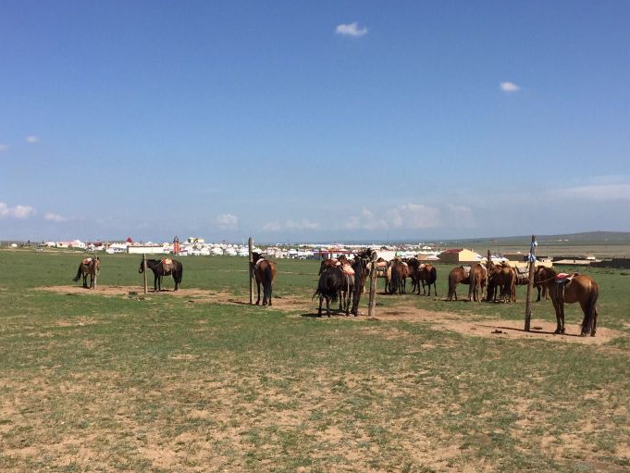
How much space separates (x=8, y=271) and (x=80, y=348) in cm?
3340

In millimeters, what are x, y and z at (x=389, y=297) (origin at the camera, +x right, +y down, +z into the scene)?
(3816, 3117, 27318)

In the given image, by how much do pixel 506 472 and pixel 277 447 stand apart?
274cm

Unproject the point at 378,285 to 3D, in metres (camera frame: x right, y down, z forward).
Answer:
(4.32, 3.33, 36.33)

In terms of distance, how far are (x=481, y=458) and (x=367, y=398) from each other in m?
2.66

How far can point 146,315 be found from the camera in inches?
732

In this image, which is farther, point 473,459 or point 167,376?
point 167,376

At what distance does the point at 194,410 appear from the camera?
26.9ft

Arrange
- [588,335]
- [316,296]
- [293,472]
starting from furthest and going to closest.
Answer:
[316,296] > [588,335] > [293,472]

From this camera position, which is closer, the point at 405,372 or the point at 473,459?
the point at 473,459

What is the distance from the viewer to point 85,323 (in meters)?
16.4

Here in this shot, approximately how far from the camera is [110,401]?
8.55 m

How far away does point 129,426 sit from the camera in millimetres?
7471

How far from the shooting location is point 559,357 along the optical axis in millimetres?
12298

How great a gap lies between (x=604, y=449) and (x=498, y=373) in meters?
3.92

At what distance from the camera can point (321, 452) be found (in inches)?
263

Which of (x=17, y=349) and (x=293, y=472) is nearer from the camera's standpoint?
(x=293, y=472)

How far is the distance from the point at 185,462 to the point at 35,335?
9746 millimetres

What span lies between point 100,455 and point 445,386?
5942mm

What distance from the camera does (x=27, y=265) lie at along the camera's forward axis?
171ft

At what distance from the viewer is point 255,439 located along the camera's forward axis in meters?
7.07

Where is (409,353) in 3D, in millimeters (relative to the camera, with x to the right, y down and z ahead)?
(2230, 2758, 12683)

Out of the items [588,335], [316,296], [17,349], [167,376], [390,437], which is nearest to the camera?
[390,437]
